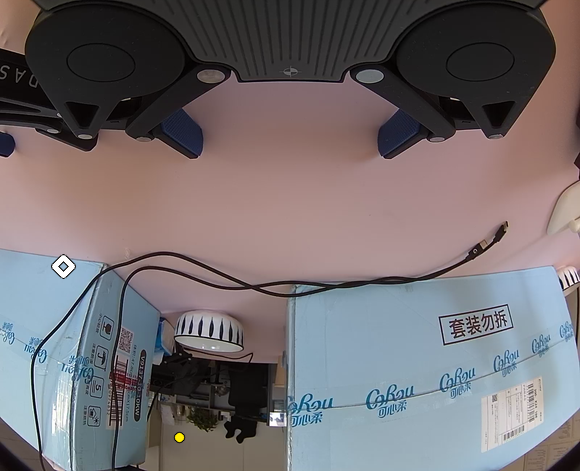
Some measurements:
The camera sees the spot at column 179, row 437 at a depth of 264.9 centimetres.
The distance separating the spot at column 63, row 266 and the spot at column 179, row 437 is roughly 399.6 centimetres.
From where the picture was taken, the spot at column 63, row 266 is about 27.4 centimetres away.
